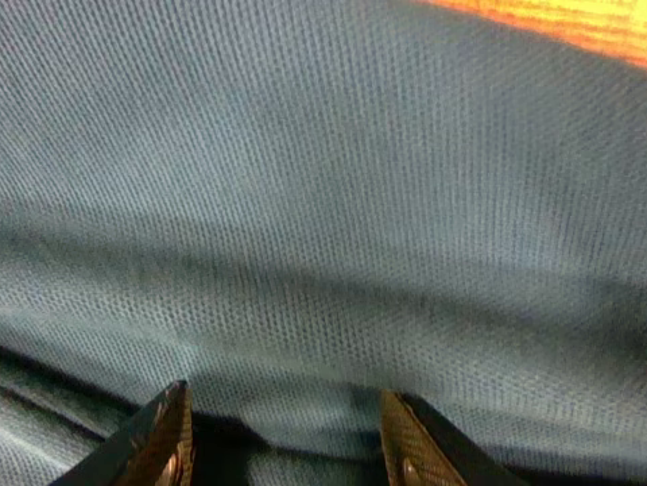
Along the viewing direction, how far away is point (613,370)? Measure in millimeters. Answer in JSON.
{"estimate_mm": 102}

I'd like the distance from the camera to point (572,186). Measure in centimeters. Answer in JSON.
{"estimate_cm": 9.0}

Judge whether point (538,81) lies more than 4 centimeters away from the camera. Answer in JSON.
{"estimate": true}

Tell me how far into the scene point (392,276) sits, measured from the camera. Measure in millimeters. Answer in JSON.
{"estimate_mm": 96}

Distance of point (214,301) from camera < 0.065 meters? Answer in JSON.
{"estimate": false}

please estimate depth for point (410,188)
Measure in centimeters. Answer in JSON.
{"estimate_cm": 9.1}

